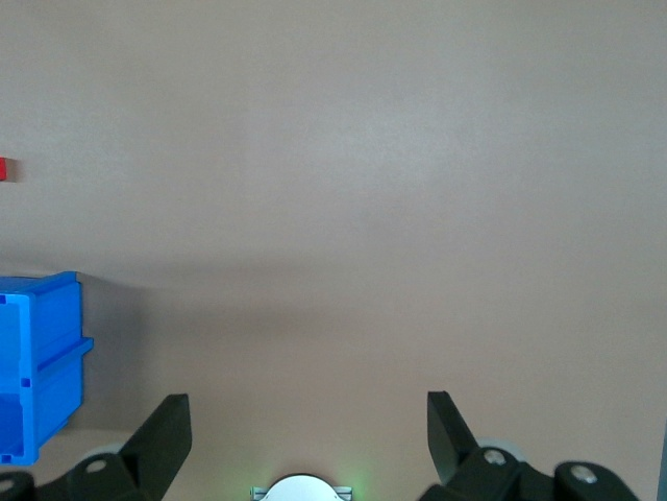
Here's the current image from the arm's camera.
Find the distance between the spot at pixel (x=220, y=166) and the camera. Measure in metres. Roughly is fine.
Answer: 0.66
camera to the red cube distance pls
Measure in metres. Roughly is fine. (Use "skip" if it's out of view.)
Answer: 0.64
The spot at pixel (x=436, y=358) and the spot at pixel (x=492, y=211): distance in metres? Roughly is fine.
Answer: 0.27
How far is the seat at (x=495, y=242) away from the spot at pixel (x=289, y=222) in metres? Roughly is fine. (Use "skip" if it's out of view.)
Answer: skip
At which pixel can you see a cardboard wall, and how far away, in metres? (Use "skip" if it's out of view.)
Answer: skip
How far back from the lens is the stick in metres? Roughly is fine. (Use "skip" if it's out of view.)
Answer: skip
